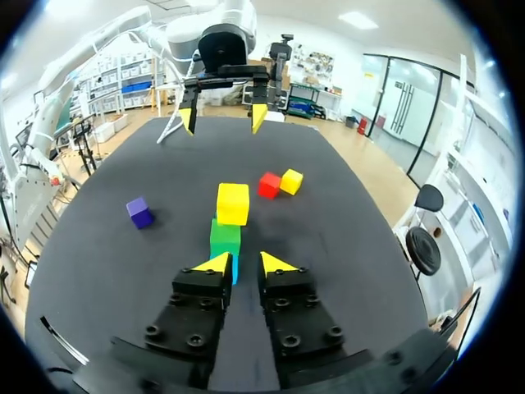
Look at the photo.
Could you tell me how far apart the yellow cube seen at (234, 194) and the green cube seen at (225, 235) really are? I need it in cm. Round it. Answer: Roughly 4 centimeters
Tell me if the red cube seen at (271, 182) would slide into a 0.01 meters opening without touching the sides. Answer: No
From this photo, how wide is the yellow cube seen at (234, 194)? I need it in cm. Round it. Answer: Roughly 3 centimeters
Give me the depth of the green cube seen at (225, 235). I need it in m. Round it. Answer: Roughly 0.16 meters
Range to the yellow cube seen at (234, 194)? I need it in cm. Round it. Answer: Roughly 16 centimeters
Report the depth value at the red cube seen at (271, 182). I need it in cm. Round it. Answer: Roughly 29 centimeters
